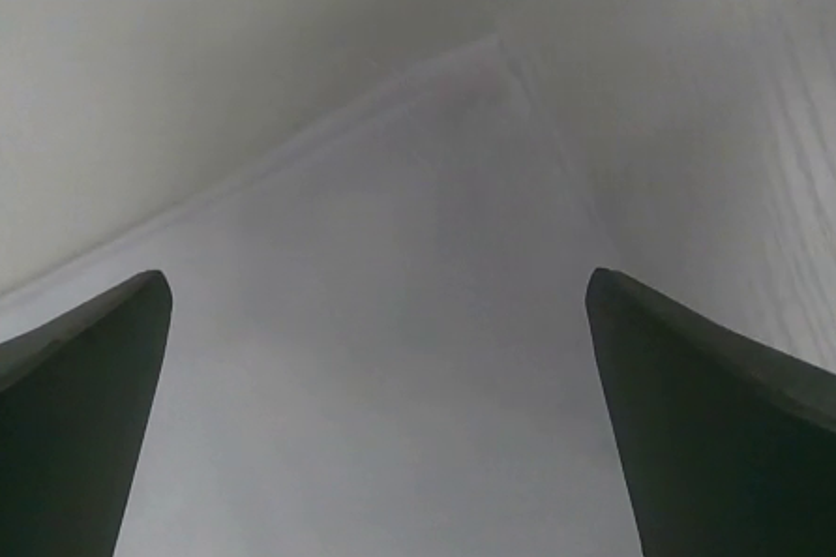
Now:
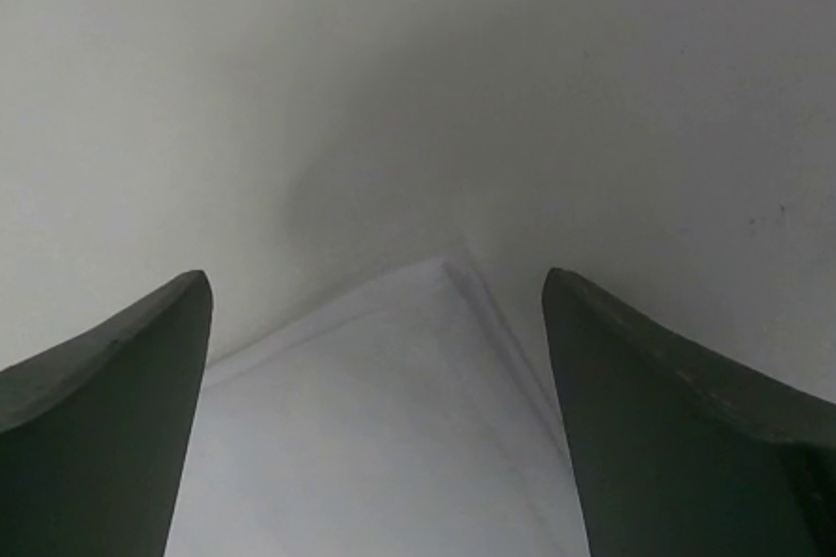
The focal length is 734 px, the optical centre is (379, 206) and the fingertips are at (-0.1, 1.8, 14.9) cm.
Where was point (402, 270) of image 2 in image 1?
[442, 57]
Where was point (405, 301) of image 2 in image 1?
[441, 90]
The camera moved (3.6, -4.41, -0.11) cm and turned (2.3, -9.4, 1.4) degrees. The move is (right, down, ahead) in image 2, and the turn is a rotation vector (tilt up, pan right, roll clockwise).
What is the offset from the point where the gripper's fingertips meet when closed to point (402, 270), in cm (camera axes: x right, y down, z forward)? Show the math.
In image 1: (442, 57)
Lens distortion: small
Corrected for the turn = (442, 57) rotated by (-2.3, 9.4, -1.4) degrees = (562, 81)
Shift in y = 81 - 270 = -189 px
Pixels from centre = 81 - 206 = -125 px
Depth = (focal length × move down - pixels from centre × move ahead) / shift = (734 × (-4.41) - (-125) × (-0.11)) / (-189) = (-3236.94 - 13.75) / (-189) = -3250.69 / (-189) = 17.2 cm
Right of the camera = (x - centre x) × depth / focal length = (402 - 379) × 17.2 / 734 = 0.5 cm
Down from the camera = (y - centre y) × depth / focal length = (270 - 206) × 17.2 / 734 = 1.5 cm
Offset = (right, down, depth) - fingertips = (0.5, 1.5, 17.2) - (-0.1, 1.8, 14.9) = (0.6, -0.3, 2.3) cm
Between the fingers? no
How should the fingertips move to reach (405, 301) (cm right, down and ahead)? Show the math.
In image 1: (441, 90)
Lens distortion: small
Corrected for the turn = (441, 90) rotated by (-2.3, 9.4, -1.4) degrees = (562, 114)
Shift in y = 114 - 301 = -187 px
Pixels from centre = 114 - 206 = -92 px
Depth = (focal length × move down - pixels from centre × move ahead) / shift = (734 × (-4.41) - (-92) × (-0.11)) / (-187) = (-3236.94 - 10.12) / (-187) = -3247.06 / (-187) = 17.4 cm
Right of the camera = (x - centre x) × depth / focal length = (405 - 379) × 17.4 / 734 = 0.6 cm
Down from the camera = (y - centre y) × depth / focal length = (301 - 206) × 17.4 / 734 = 2.3 cm
Offset = (right, down, depth) - fingertips = (0.6, 2.3, 17.4) - (-0.1, 1.8, 14.9) = (0.7, 0.5, 2.5) cm
Between the fingers? no
